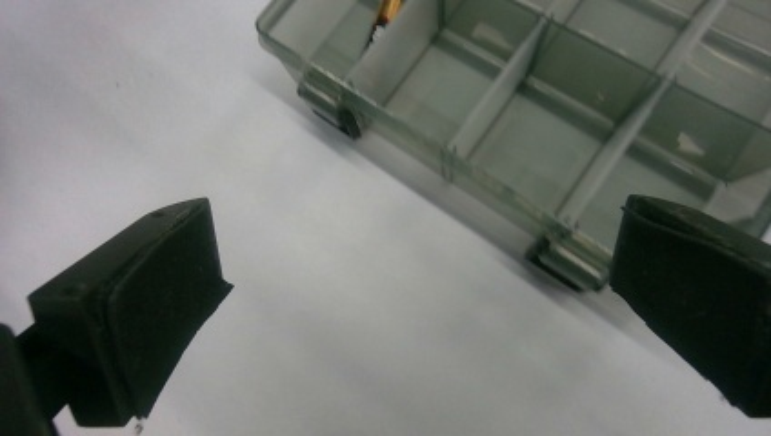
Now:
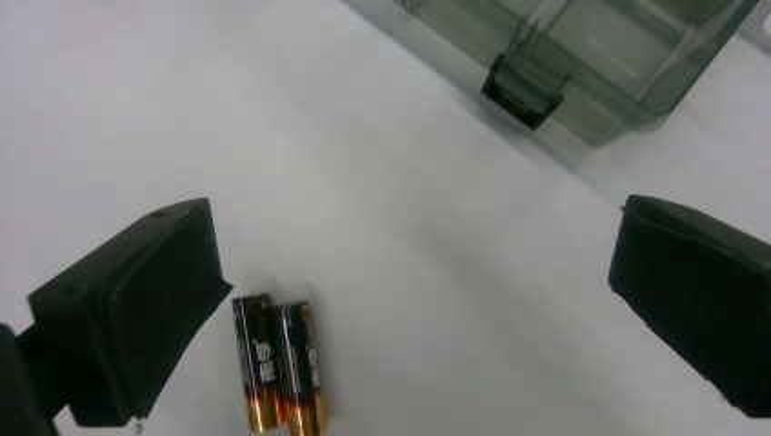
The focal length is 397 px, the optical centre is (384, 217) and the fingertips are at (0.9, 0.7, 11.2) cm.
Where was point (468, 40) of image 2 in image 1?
[508, 212]
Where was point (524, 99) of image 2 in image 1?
[569, 276]
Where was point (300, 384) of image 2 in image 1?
out of view
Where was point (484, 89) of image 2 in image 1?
[529, 256]
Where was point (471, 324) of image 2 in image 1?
out of view
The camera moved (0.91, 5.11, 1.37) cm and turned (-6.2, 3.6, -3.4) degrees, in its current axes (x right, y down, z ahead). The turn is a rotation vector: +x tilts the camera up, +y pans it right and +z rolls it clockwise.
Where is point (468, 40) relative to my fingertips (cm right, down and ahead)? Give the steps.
In image 1: (508, 212)
Lens distortion: small
With the camera's turn undone = (508, 212) rotated by (6.2, -3.6, 3.4) degrees = (483, 176)
Disparity in y = 176 − 40 = 136 px
Pixels from centre = 176 − 217 = -41 px
Depth = (focal length × move down − pixels from centre × move ahead) ÷ disparity = (397 × 5.11 − (-41) × 1.37) ÷ 136 = (2028.67 − (-56.17)) ÷ 136 = 2084.84 ÷ 136 = 15.3 cm
Right of the camera = (x − centre x) × depth ÷ focal length = (468 − 384) × 15.3 ÷ 397 = 3.2 cm
Down from the camera = (y − centre y) × depth ÷ focal length = (40 − 217) × 15.3 ÷ 397 = -6.8 cm
Offset = (right, down, depth) − fingertips = (3.2, -6.8, 15.3) − (0.9, 0.7, 11.2) = (2.3, -7.5, 4.1) cm
Between the fingers? no
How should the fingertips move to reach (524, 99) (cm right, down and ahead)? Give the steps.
In image 1: (569, 276)
Lens distortion: small
With the camera's turn undone = (569, 276) rotated by (6.2, -3.6, 3.4) degrees = (535, 241)
Disparity in y = 241 − 99 = 142 px
Pixels from centre = 241 − 217 = 24 px
Depth = (focal length × move down − pixels from centre × move ahead) ÷ disparity = (397 × 5.11 − 24 × 1.37) ÷ 142 = (2028.67 − 32.88) ÷ 142 = 1995.79 ÷ 142 = 14.1 cm
Right of the camera = (x − centre x) × depth ÷ focal length = (524 − 384) × 14.1 ÷ 397 = 5.0 cm
Down from the camera = (y − centre y) × depth ÷ focal length = (99 − 217) × 14.1 ÷ 397 = -4.2 cm
Offset = (right, down, depth) − fingertips = (5.0, -4.2, 14.1) − (0.9, 0.7, 11.2) = (4.1, -4.9, 2.9) cm
Between the fingers? no
